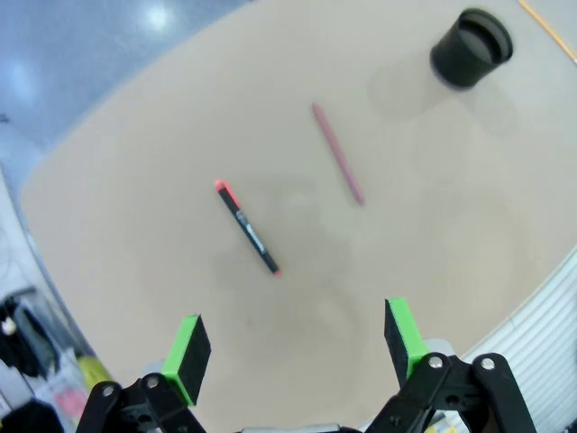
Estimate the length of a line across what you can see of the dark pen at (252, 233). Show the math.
Real size ≈ 13.7 cm
Edge pixels: (217, 180), (278, 273)
Apparent size = √((278 − 217)² + (273 − 180)²) = 111 px
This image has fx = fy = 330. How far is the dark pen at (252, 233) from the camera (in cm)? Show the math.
Depth = focal length × real size ÷ apparent size = 330 × 13.7 ÷ 111 = 40.7 cm
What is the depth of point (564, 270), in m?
0.525
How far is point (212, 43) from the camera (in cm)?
40.4
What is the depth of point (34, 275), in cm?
136.8
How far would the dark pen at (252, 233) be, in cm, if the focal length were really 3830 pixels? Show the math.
Depth = focal length × real size ÷ apparent size = 3830 × 13.7 ÷ 111 = 472.7 cm
